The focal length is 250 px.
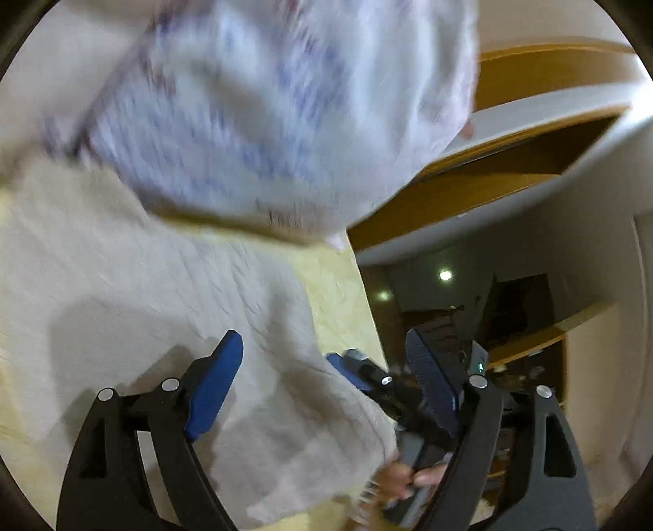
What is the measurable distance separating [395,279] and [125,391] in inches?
112.32

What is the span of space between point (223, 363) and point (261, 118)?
136 millimetres

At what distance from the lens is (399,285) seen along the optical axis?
2793 millimetres

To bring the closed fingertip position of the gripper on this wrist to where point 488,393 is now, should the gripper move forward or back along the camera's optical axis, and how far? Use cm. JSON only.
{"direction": "back", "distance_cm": 6.9}

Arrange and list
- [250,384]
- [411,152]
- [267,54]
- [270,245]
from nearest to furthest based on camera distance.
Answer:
[267,54] → [250,384] → [411,152] → [270,245]

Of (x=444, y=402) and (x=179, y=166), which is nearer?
(x=444, y=402)

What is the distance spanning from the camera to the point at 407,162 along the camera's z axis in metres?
0.26

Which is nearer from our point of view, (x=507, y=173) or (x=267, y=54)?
(x=267, y=54)

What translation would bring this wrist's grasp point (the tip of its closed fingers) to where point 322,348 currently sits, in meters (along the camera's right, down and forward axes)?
(-0.004, 0.076, 0.195)

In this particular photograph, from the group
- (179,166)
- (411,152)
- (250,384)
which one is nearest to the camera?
(179,166)

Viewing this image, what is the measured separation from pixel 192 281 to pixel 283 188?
0.346 feet

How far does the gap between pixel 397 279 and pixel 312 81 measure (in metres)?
2.84

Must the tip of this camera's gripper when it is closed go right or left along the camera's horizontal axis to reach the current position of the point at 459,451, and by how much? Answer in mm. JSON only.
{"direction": "right", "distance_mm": 34}

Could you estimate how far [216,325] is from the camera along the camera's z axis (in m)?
0.19

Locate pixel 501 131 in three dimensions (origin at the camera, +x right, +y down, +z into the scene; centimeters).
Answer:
(47.0, -35.8, 47.7)

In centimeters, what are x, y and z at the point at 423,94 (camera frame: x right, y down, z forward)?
(9.0, -15.6, 17.7)

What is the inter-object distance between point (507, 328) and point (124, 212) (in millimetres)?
3059

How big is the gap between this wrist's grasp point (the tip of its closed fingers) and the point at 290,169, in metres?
0.12

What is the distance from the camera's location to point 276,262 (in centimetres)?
29.6

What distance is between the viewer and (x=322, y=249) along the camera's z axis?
44.3 centimetres

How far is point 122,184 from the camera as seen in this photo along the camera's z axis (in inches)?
4.65

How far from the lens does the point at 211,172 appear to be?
0.15m

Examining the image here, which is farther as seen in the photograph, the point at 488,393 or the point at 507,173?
the point at 507,173

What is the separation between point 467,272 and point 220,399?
2.80 m

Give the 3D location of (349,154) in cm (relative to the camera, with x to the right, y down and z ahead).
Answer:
(2.0, -9.4, 19.7)

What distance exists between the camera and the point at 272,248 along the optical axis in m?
0.30

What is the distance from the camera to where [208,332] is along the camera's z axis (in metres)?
0.18
